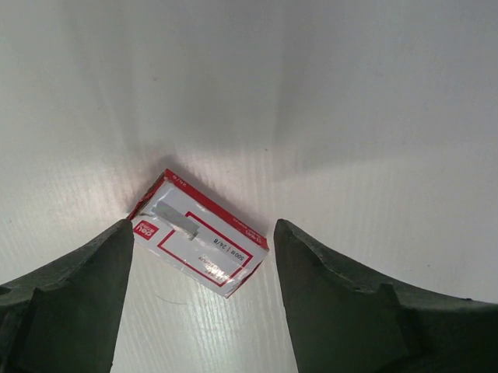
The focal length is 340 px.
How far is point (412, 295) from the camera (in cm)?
6.9
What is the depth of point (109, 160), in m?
0.16
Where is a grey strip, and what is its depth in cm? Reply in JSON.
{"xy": [177, 220], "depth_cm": 16.1}
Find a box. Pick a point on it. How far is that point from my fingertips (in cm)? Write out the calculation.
Where the fingertips would meet: pixel (203, 225), depth ≈ 14.9 cm
Box: pixel (218, 245), depth ≈ 16.7 cm
Forward = object depth - fingertip depth = 16.7 - 14.9 = 1.8 cm
Right of the fingertips ≈ 0.7 cm
Down from the fingertips ≈ 1.2 cm
Distance = sqrt(forward^2 + right^2 + down^2) = sqrt(1.8^2 + 0.7^2 + 1.2^2) = 2.3 cm
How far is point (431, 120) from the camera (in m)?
0.15
